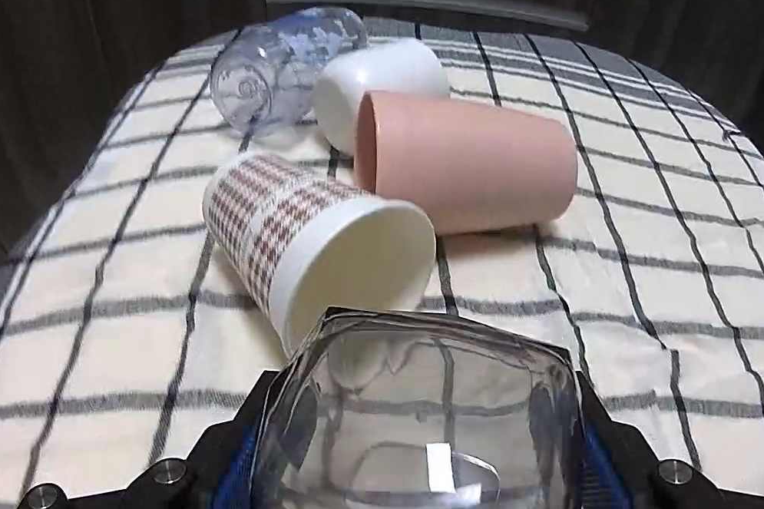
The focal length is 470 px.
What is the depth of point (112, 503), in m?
0.065
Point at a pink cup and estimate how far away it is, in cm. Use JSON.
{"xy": [475, 165], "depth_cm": 21.0}
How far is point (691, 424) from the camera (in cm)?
18.4
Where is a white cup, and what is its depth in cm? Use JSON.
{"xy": [403, 64], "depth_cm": 25.9}
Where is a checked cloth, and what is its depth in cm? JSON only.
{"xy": [117, 335], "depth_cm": 18.5}
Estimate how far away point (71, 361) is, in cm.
17.1
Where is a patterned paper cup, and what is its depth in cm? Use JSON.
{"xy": [309, 245], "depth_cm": 14.7}
